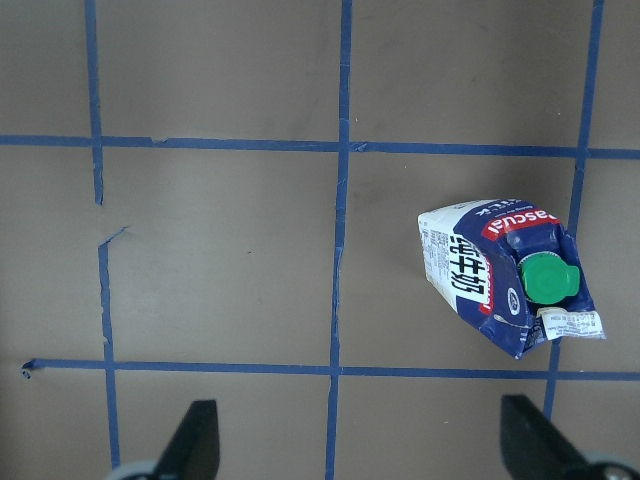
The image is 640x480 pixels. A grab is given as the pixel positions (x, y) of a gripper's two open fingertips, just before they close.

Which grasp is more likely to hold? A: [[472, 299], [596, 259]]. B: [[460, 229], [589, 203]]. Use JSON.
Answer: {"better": "A", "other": "slips"}

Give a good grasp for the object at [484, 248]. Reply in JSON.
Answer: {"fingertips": [[482, 344], [588, 276]]}

